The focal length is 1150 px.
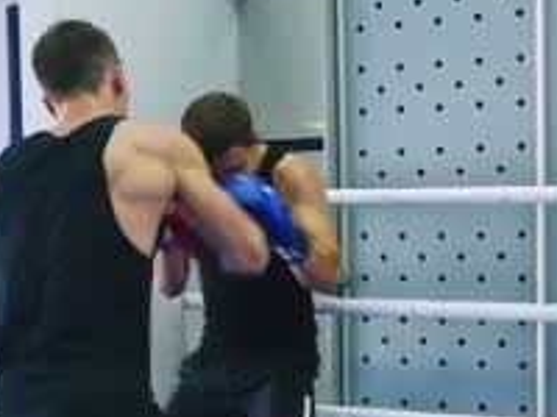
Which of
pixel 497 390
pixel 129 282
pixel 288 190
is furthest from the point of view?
pixel 497 390

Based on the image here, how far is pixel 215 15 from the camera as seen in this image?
11.7 ft

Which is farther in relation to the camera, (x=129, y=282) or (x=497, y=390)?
(x=497, y=390)

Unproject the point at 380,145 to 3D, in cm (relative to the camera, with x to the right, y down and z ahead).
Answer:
(27, -16, 306)

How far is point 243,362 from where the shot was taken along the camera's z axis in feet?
8.15

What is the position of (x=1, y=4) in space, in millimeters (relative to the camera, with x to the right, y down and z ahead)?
(-1095, -807, 4814)

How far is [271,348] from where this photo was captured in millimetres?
2461

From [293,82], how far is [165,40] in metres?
0.53

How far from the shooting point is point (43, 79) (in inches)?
75.5

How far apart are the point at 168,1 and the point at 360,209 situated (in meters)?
0.84

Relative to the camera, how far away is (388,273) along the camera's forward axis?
9.96 feet

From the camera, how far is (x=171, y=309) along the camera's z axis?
10.7 feet

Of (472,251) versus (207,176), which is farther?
(472,251)

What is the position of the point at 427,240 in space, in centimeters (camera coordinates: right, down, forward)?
(39, 8, 298)

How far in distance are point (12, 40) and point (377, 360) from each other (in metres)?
2.40

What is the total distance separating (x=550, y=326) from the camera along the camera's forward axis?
9.17ft

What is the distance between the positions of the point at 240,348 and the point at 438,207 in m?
0.75

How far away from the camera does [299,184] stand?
95.5 inches

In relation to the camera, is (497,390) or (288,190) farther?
(497,390)

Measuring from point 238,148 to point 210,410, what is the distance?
589 millimetres

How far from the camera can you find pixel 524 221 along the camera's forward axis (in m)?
2.84

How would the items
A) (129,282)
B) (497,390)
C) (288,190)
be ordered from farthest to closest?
(497,390) → (288,190) → (129,282)

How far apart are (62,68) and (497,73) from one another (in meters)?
1.34
